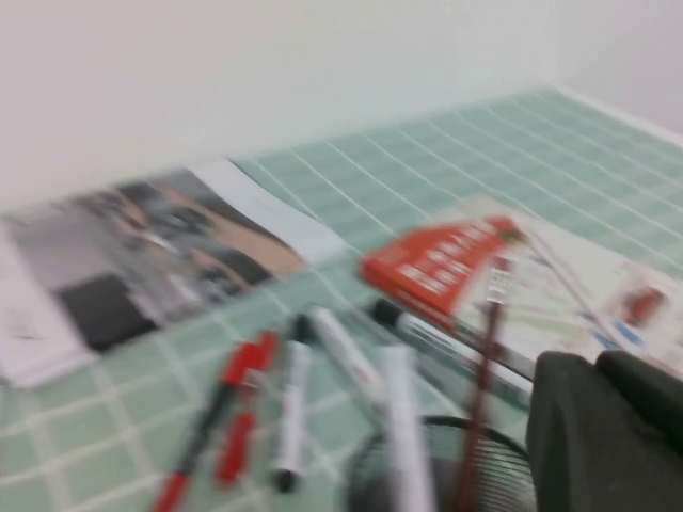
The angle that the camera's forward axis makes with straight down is 56°.
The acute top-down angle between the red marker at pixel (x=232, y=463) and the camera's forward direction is 4°.
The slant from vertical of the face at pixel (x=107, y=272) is 89°.
